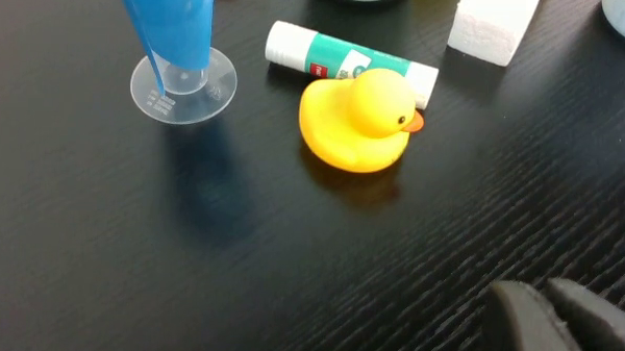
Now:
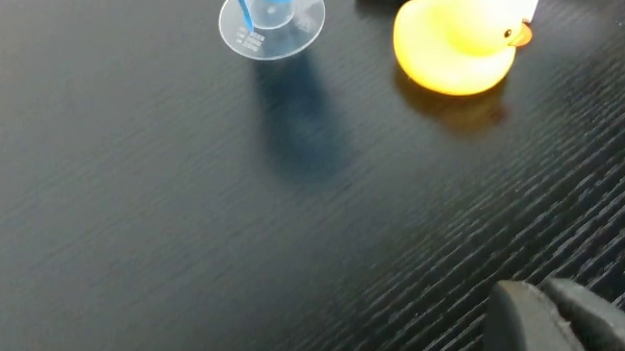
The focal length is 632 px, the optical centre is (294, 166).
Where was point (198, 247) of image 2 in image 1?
[88, 312]
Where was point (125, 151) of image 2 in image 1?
[20, 207]
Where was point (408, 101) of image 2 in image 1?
[311, 175]
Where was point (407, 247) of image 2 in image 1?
[300, 319]
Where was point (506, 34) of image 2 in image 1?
[400, 121]
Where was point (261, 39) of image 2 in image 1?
[172, 103]
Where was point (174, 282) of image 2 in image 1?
[59, 349]
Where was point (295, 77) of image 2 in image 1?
[203, 143]
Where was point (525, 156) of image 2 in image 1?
[414, 235]
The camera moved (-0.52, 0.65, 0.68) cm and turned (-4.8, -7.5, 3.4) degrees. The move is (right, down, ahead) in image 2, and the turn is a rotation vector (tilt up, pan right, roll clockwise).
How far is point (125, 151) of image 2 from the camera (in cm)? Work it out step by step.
Same point in image 1: (20, 207)
Lens distortion: small
Corrected for the turn = (20, 207) rotated by (4.8, 7.5, -3.4) degrees = (115, 166)
Parallax in y = 166 - 151 = 15 px
Pixels from centre = 166 - 166 = 0 px
Depth = (focal length * move down - pixels from centre * move ahead) / parallax = (632 * 0.65 - 0 * 0.68) / 15 = (410.8 - 0) / 15 = 410.8 / 15 = 27.4 cm
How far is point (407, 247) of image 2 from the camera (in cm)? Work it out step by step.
Same point in image 1: (300, 319)
Lens distortion: small
Corrected for the turn = (300, 319) rotated by (4.8, 7.5, -3.4) degrees = (390, 262)
Parallax in x = 390 - 407 = -17 px
Pixels from centre = 390 - 294 = 96 px
Depth = (focal length * move right - pixels from centre * move ahead) / parallax = (632 * (-0.52) - 96 * 0.68) / (-17) = (-328.64 - 65.28) / (-17) = -393.92 / (-17) = 23.2 cm
